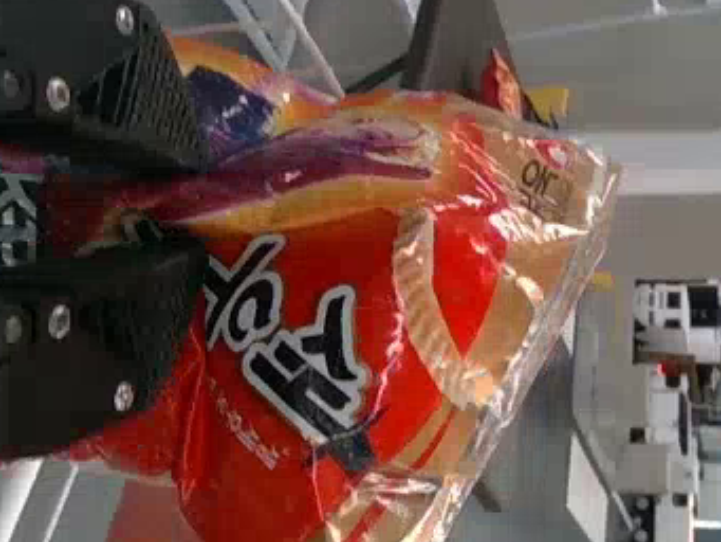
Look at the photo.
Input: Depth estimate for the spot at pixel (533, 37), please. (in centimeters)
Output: 172.9 cm.
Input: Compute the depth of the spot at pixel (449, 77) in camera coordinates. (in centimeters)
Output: 118.8 cm.
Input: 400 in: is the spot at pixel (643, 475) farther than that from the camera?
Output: No.
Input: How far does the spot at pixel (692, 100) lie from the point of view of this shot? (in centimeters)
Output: 165.3 cm.
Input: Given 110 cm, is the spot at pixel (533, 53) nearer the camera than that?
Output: No.
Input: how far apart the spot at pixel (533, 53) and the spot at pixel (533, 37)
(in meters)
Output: 0.077 m.
